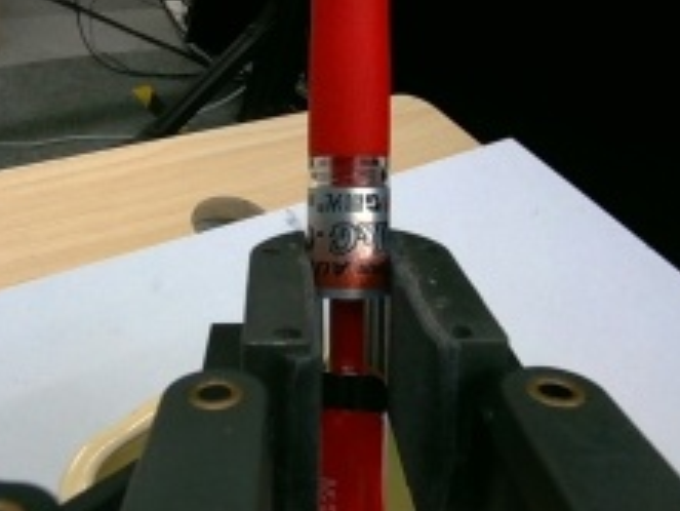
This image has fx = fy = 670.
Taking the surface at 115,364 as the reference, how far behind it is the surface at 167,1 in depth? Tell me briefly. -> Just about 1691 millimeters.
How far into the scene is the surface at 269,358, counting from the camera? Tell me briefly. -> Roughly 77 millimeters from the viewpoint.
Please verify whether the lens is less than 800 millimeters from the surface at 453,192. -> Yes
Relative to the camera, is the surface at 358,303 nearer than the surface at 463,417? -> No
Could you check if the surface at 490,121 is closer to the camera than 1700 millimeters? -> Yes
